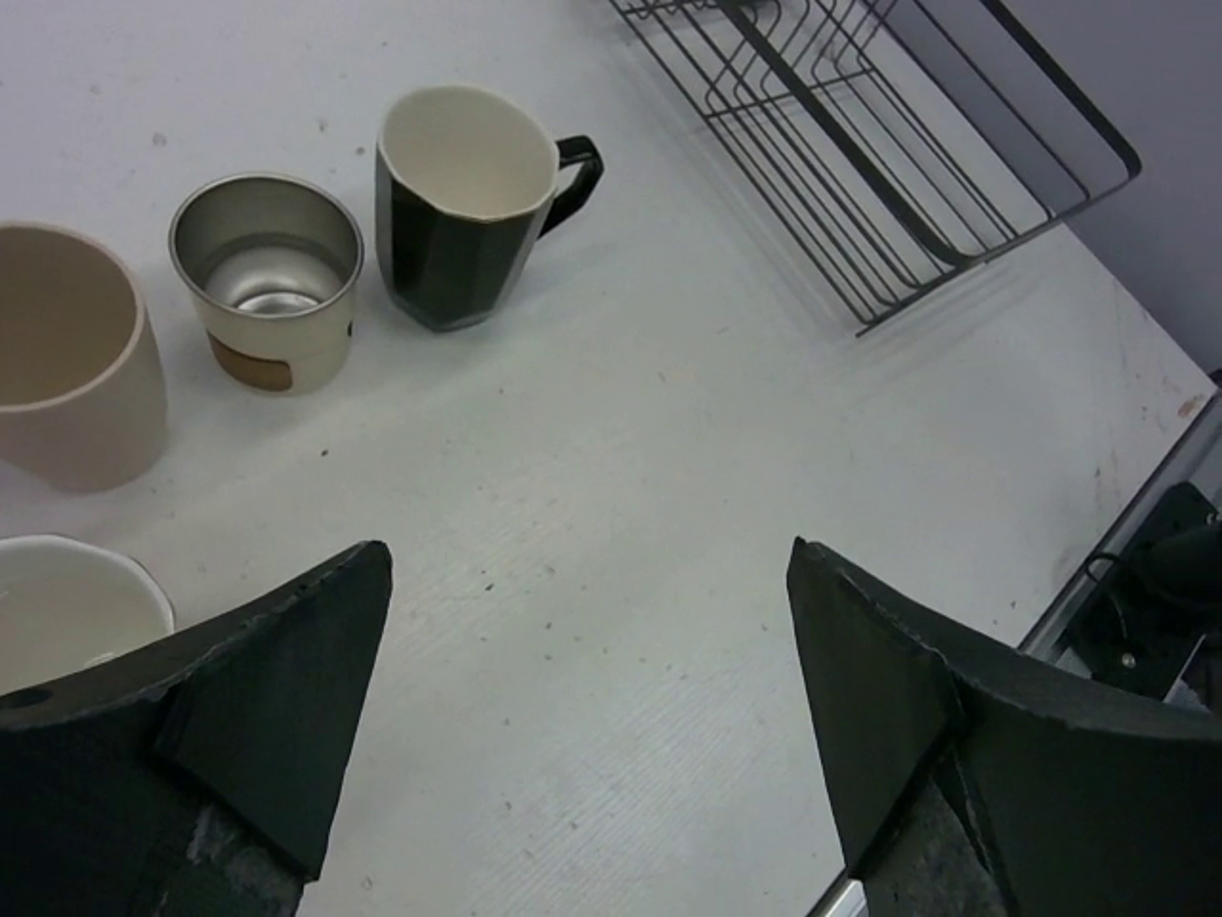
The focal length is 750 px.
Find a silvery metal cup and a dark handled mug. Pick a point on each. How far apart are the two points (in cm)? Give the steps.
Silvery metal cup: pixel (264, 249), depth ~ 36.0 cm
Dark handled mug: pixel (468, 167), depth ~ 35.6 cm
Offset across the image ~ 10.8 cm
Depth offset = 36.0 - 35.6 = 0.4 cm
Distance = sqrt(offset across the image**2 + depth offset**2) = sqrt(10.8**2 + 0.4**2) = 10.8 cm
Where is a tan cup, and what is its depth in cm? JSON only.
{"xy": [96, 434], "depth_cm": 27.8}
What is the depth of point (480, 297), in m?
0.388
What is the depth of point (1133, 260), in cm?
69.0
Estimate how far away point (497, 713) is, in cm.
35.3
